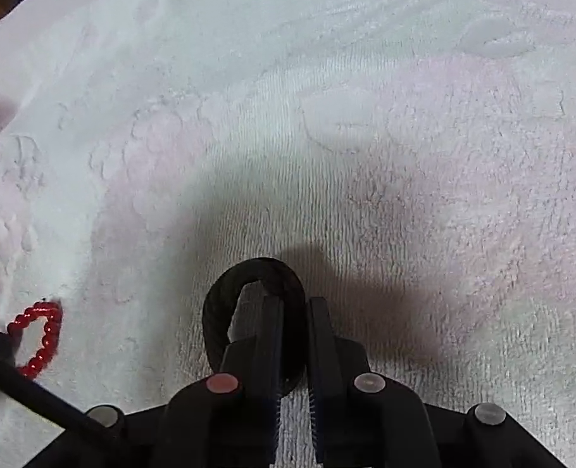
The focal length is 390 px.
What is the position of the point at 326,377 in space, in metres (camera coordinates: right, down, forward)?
(0.008, 0.032, 0.082)

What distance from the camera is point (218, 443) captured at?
6.8 centimetres

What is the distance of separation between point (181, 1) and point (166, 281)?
0.888 feet

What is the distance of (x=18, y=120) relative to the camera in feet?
1.300

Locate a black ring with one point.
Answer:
(219, 304)

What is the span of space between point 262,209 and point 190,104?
0.306ft

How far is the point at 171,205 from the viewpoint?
0.183 metres

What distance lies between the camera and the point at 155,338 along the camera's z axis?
157 millimetres

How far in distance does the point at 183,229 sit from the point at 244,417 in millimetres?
114

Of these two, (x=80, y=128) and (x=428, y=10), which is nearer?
(x=428, y=10)

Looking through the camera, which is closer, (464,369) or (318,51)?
(464,369)

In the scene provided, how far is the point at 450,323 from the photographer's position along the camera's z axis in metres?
0.112

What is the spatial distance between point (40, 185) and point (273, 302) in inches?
9.66

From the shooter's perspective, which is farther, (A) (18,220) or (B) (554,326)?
(A) (18,220)

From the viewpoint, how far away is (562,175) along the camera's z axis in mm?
112

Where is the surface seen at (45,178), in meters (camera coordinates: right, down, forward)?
(-0.189, -0.040, 0.259)

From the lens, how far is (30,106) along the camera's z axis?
1.310ft

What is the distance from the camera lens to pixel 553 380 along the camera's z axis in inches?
3.57
